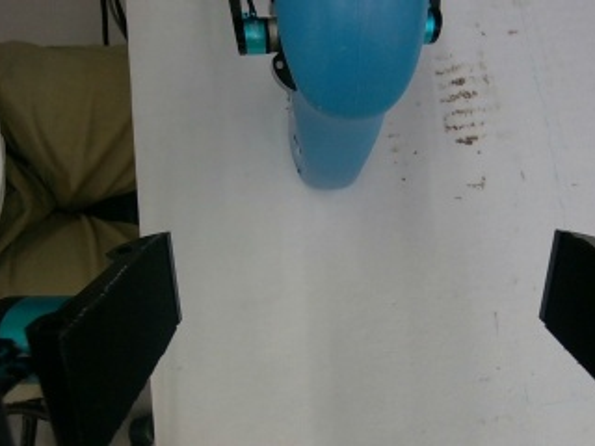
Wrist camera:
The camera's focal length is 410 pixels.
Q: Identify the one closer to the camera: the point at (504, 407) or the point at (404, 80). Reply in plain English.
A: When the point at (504, 407) and the point at (404, 80) are compared by distance to the camera, the closer is the point at (404, 80).
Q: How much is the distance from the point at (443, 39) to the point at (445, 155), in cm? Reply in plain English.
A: Between the point at (443, 39) and the point at (445, 155), the distance is 9.0 centimeters.
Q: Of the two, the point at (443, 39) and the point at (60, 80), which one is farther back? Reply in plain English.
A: Of the point at (443, 39) and the point at (60, 80), the more distant from the viewpoint is the point at (60, 80).
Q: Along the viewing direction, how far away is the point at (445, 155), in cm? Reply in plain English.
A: In this image, the depth of the point at (445, 155) is roughly 28.5 centimeters.
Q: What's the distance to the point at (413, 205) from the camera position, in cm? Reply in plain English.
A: In this image, the depth of the point at (413, 205) is roughly 28.0 centimeters.
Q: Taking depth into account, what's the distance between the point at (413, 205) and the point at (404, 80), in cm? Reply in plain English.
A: The straight-line distance between the point at (413, 205) and the point at (404, 80) is 15.2 centimeters.
